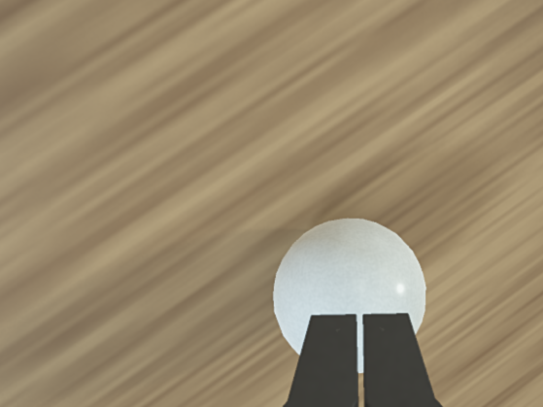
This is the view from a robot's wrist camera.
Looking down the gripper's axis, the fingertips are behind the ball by 3.4 centimetres.
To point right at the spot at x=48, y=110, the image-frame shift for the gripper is up.
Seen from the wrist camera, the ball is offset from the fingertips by 0.3 centimetres left.
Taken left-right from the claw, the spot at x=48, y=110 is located 7.0 centimetres left.
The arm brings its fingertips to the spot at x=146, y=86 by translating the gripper 5.0 centimetres left, 3.8 centimetres up and 5.3 centimetres forward.
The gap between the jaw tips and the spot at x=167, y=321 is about 7.9 centimetres.
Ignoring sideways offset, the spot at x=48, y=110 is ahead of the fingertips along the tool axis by 4.6 centimetres.
